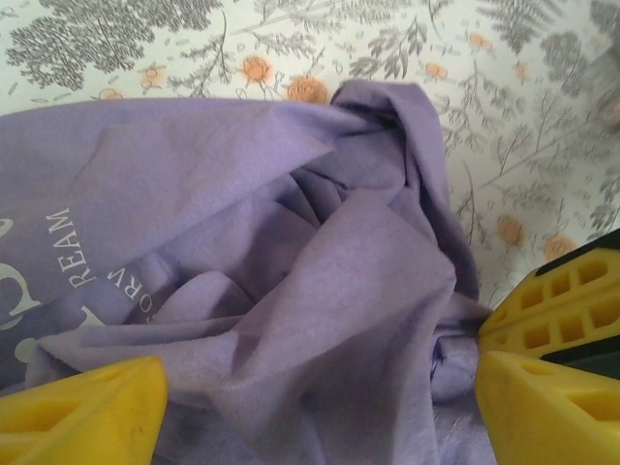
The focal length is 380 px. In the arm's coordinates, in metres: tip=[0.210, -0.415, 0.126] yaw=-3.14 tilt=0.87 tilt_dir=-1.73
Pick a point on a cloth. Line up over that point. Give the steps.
Cloth: at (287, 251)
Where the gripper would land: (280, 382)
Offset right in the image ≈ -0.004 m
Offset up in the image ≈ 0.052 m
Image right, in the arm's axes = (cos(yaw), sin(yaw)) = (cos(-3.14), sin(-3.14)) = (-1.000, -0.002)
Image up, in the arm's axes = (-sin(yaw), cos(yaw)) = (0.002, -1.000)
Move = offset right · image right + offset up · image up = -0.004 · (-1.000, -0.002) + 0.052 · (0.002, -1.000) = (0.004, -0.052) m
Goal = tip + move = (0.210, -0.415) + (0.004, -0.052) = (0.214, -0.467) m
Distance to move = √(0.004² + (-0.052)²) = 0.052 m
Already lined up (within 0.02 m)? 0.052 ≥ 0.02, so no
